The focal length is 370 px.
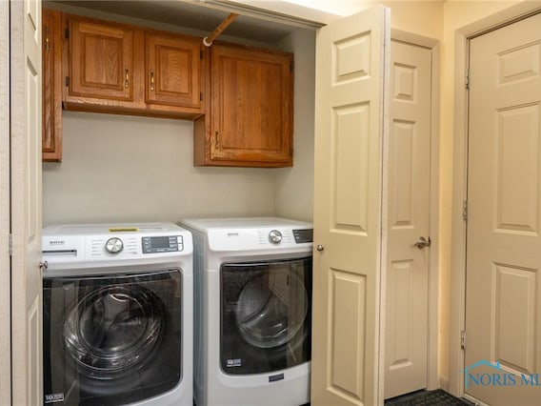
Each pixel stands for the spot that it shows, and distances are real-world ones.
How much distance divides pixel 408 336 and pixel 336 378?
594 mm

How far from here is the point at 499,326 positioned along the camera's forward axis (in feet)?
6.68

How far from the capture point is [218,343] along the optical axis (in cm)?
184

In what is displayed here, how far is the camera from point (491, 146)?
81.5 inches

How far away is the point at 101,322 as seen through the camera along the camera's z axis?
5.47ft

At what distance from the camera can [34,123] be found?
1.28 meters

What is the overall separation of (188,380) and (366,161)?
136cm

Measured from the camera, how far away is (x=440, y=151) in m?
2.31

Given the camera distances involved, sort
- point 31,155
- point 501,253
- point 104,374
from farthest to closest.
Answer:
point 501,253 > point 104,374 > point 31,155

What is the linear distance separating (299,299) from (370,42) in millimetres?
1351

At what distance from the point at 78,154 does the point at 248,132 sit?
1.06 m

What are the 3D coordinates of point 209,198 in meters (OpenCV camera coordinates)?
(-0.44, -0.03, 2.64)

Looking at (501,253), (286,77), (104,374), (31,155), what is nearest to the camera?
(31,155)

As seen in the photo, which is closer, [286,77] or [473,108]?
[473,108]

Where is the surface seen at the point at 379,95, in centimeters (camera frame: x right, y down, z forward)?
(49, -48, 168)

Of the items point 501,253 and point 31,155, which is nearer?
point 31,155

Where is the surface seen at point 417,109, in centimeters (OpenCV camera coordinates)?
(87, -56, 223)

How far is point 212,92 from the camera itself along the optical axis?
2.31m

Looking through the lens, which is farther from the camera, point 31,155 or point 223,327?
point 223,327

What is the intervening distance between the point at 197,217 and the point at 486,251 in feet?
5.87

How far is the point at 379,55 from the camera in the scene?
1.68 meters

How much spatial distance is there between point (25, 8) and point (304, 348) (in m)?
1.93

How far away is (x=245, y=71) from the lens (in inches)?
94.6
